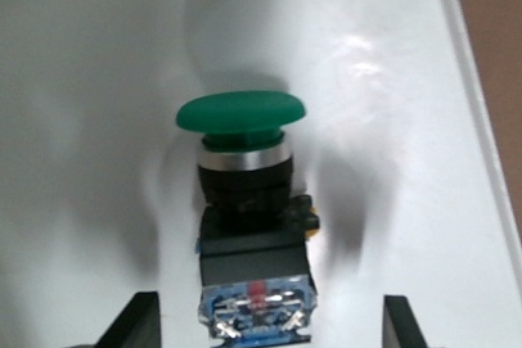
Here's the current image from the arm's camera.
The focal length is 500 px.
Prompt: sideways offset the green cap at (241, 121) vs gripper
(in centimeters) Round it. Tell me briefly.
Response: Looks like 1 cm to the left.

